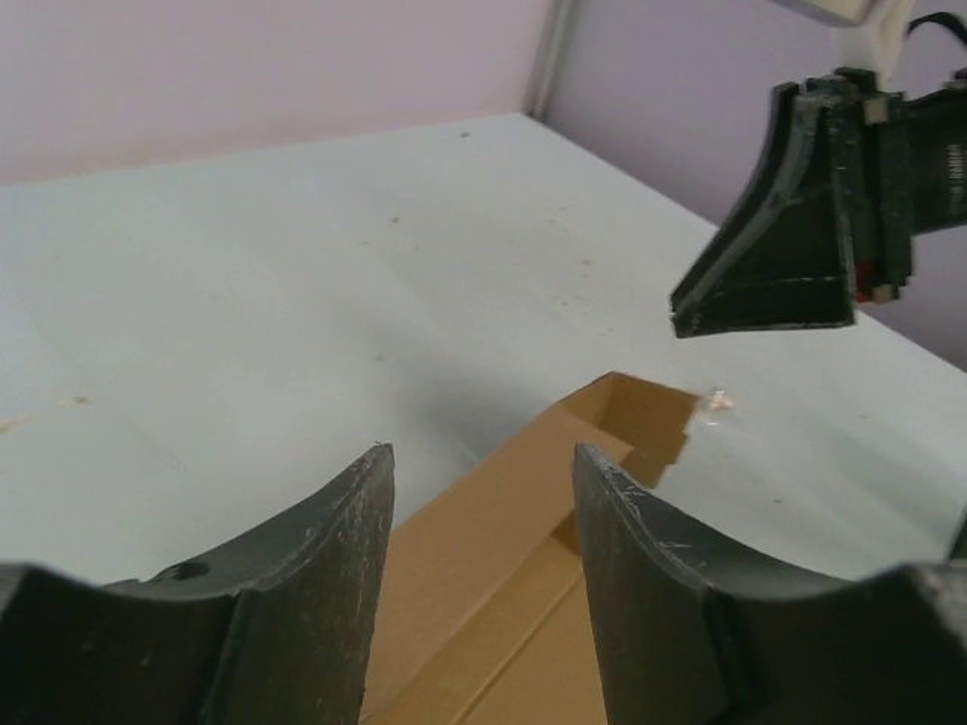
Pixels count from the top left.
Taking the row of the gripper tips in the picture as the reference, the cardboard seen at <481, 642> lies below it.
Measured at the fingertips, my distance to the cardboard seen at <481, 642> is 6.9 in.
